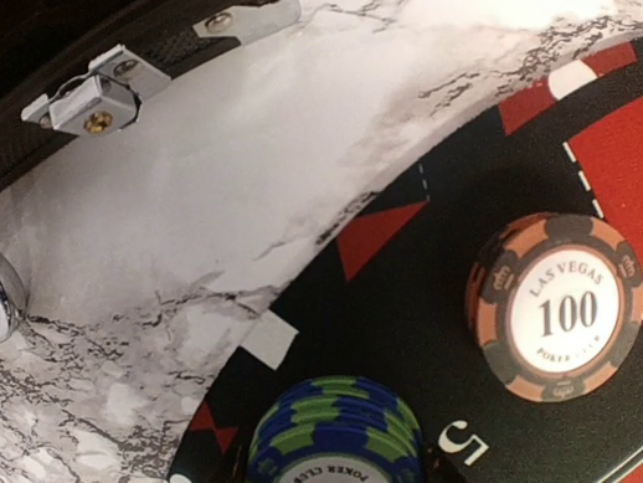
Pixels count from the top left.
> Is the camera more than 210 millimeters away from the spot at pixel column 476, row 147?
No
> Along the viewing direction, how far away is the spot at pixel column 304, row 226 in mm? Use a full sentence.
The spot at pixel column 304, row 226 lies at roughly 94 millimeters from the camera.
> The spot at pixel column 315, row 419 is how far from the camera in mm? Use a full sentence.
Along the camera's viewing axis, the spot at pixel column 315, row 419 is 80 millimeters out.
> depth of the spot at pixel column 337, row 29
In mm, please. Use a full sentence.
From the look of it, the spot at pixel column 337, row 29 is 90 millimeters from the camera.
> Depth to the spot at pixel column 87, row 107, please. In mm, please. Use a full sentence.
The distance between the lens and the spot at pixel column 87, row 107 is 68 millimeters.
> Is distance camera to the spot at pixel column 507, row 412 smaller than 40 millimeters?
No
> distance camera the spot at pixel column 534, row 139
In mm, please. Use a full sentence.
Along the camera's viewing axis, the spot at pixel column 534, row 139 is 85 millimeters out.
> how far away is the spot at pixel column 476, row 147 from the spot at pixel column 507, row 412
In mm, please. Use a full sentence.
The Euclidean distance from the spot at pixel column 507, row 412 to the spot at pixel column 476, row 147 measures 64 millimeters.
